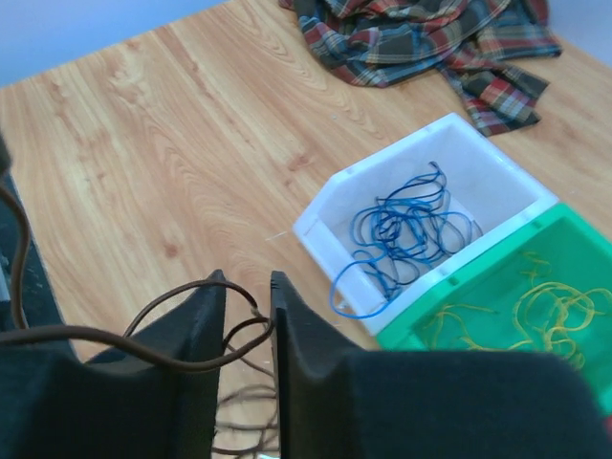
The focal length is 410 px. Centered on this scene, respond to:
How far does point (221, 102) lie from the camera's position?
502 millimetres

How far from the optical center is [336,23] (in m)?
0.557

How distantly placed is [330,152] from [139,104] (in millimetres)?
247

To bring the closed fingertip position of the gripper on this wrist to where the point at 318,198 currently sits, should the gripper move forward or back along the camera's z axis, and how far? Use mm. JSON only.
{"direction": "forward", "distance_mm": 214}

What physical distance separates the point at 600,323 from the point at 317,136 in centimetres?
31.7

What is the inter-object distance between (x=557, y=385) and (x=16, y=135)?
1.898ft

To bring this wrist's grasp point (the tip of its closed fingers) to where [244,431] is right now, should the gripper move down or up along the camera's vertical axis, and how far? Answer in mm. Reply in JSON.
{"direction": "down", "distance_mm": 141}

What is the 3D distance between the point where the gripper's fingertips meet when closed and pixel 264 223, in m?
0.272

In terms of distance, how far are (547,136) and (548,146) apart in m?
0.016

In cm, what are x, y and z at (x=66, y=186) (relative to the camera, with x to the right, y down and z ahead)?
(-26.4, -4.7, 42.8)

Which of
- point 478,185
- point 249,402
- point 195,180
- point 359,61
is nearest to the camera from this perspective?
point 249,402

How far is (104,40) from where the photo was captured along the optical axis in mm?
573

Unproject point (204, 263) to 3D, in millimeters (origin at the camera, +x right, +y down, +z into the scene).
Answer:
(-99, 33, 391)

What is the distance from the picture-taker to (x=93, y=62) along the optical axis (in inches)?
20.92

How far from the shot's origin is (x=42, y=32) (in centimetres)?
52.5

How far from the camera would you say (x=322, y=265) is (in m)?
0.362

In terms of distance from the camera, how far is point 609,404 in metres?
0.272

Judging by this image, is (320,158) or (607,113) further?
(607,113)

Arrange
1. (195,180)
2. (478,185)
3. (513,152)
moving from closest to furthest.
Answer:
(478,185), (195,180), (513,152)

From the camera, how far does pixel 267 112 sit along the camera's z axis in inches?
19.52

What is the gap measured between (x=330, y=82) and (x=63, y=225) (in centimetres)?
35.8

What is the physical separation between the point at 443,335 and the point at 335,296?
97 millimetres

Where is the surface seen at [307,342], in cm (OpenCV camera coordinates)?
(0.0, 2.2, 8.2)

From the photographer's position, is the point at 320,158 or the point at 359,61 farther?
the point at 359,61

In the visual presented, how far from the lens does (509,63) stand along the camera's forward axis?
55.6 centimetres

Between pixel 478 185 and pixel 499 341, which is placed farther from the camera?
pixel 478 185

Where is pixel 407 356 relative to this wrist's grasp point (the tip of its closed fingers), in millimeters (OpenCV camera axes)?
(29, -8, -113)
